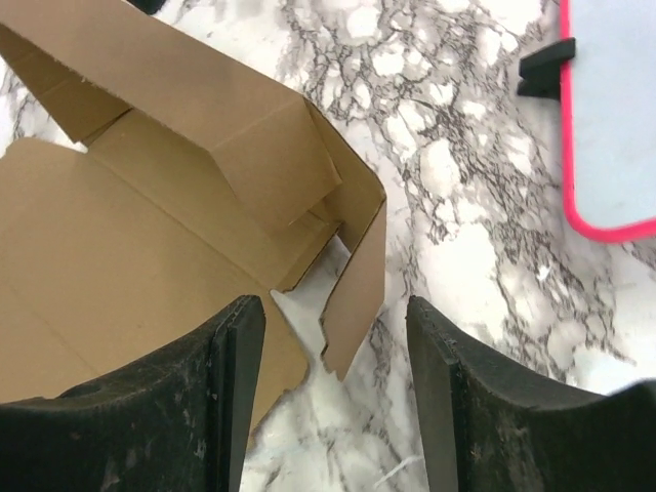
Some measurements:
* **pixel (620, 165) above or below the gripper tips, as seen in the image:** above
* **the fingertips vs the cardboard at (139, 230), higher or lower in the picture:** lower
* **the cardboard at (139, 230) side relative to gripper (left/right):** left
